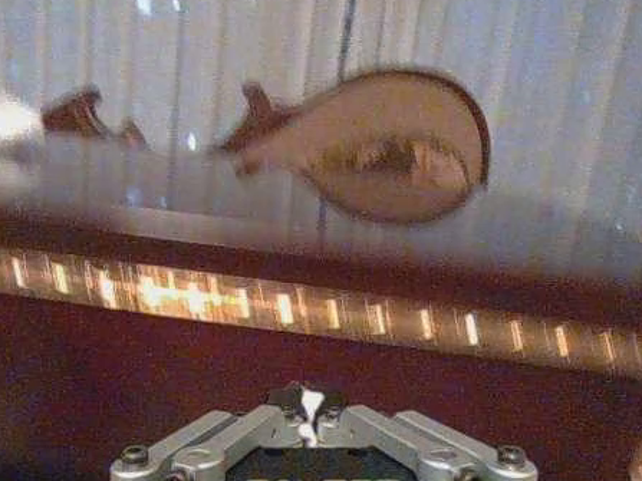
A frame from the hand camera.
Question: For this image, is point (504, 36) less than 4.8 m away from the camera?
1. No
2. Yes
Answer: 2

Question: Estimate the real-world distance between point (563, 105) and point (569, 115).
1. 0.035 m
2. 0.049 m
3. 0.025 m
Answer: 2

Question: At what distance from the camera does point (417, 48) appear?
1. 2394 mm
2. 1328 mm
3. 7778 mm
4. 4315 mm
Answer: 1

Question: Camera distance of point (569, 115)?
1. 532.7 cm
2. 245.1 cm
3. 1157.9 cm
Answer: 2

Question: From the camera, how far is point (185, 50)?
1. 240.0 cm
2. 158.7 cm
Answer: 1

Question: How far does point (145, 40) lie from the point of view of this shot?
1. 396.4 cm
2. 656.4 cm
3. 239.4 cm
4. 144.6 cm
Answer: 3

